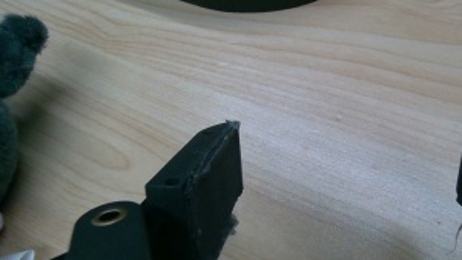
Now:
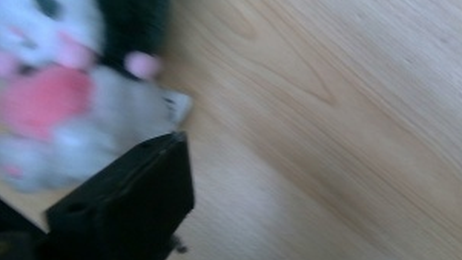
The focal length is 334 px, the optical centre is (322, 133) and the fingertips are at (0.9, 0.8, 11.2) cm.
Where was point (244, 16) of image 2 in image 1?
[118, 149]
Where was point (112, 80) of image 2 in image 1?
out of view
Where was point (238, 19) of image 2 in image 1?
[111, 153]
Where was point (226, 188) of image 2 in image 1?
out of view
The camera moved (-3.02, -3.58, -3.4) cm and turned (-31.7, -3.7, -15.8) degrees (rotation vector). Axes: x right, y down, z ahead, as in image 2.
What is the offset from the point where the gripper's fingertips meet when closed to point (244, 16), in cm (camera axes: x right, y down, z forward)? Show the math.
In image 1: (118, 149)
Lens distortion: small
Without the rotation = (118, 149) rotated by (31.7, 3.7, 15.8) degrees = (143, -113)
Disparity in y = -113 − 16 = -129 px
Pixels from centre = -113 − 133 = -246 px
Depth = (focal length × move down − pixels from centre × move ahead) ÷ disparity = (334 × (-3.58) − (-246) × (-3.4)) ÷ (-129) = (-1195.72 − 836.4) ÷ (-129) = -2032.12 ÷ (-129) = 15.8 cm
Right of the camera = (x − centre x) × depth ÷ focal length = (244 − 322) × 15.8 ÷ 334 = -3.7 cm
Down from the camera = (y − centre y) × depth ÷ focal length = (16 − 133) × 15.8 ÷ 334 = -5.5 cm
Offset = (right, down, depth) − fingertips = (-3.7, -5.5, 15.8) − (0.9, 0.8, 11.2) = (-4.6, -6.3, 4.6) cm
Between the fingers? no
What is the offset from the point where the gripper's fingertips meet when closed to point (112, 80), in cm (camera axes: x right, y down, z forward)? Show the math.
In image 1: out of view, so can't triangulate
Depth by eye ≈ 12.2 cm
Right of the camera = (x − centre x) × depth ÷ focal length = (112 − 322) × 12.2 ÷ 334 = -7.7 cm
Down from the camera = (y − centre y) × depth ÷ focal length = (80 − 133) × 12.2 ÷ 334 = -1.9 cm
Offset = (right, down, depth) − fingertips = (-7.7, -1.9, 12.2) − (0.9, 0.8, 11.2) = (-8.6, -2.7, 1.0) cm
Between the fingers? no
